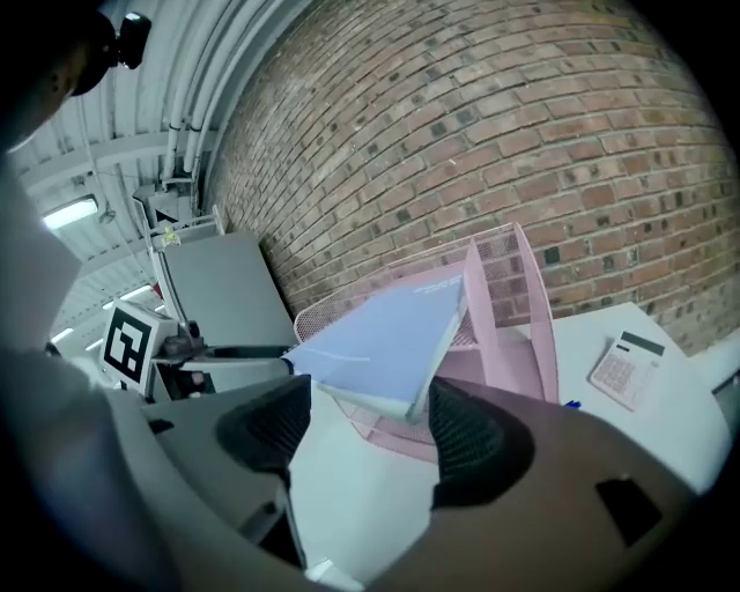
Prompt: Let me know the depth of point (x=458, y=141). Answer in m. Digits only.
Response: 0.331

Prompt: Is point (x=352, y=264) at less than 1 m from the camera?
Response: yep

Prompt: Seen from the camera, which is farther off, point (x=274, y=171) or point (x=263, y=205)?
Response: point (x=263, y=205)

Prompt: Give me the range from the camera to point (x=221, y=223). Answer in m. Digits only.
Response: 1.083

Prompt: Estimate depth: point (x=485, y=271). Answer in m. Digits only.
Response: 0.425

Prompt: Can you tell how far point (x=448, y=152) is from the camera? Answer in m. Digits only.
Response: 0.356

